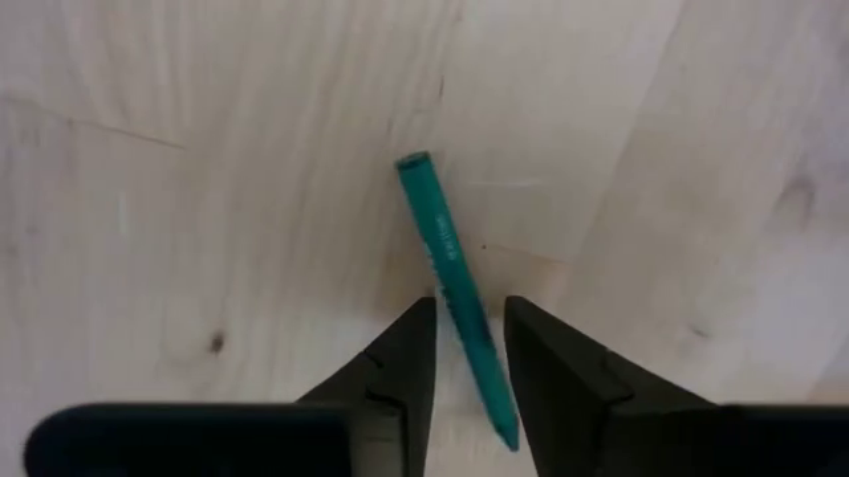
For the TCP to aim directly at the green pencil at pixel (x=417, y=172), the required in-plane correction is 1.2 centimeters to the left and 3.8 centimeters up.
From the lens, the green pencil is about 8.5 centimeters away.
